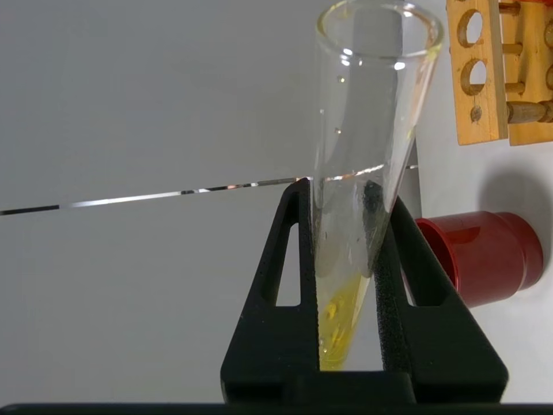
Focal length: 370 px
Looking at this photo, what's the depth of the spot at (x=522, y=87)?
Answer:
267 mm
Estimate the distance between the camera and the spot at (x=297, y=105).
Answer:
417 mm
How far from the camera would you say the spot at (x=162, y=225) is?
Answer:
397 mm
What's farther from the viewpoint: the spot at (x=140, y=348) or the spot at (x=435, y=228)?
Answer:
the spot at (x=140, y=348)
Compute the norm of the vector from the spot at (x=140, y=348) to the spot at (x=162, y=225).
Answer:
132 mm
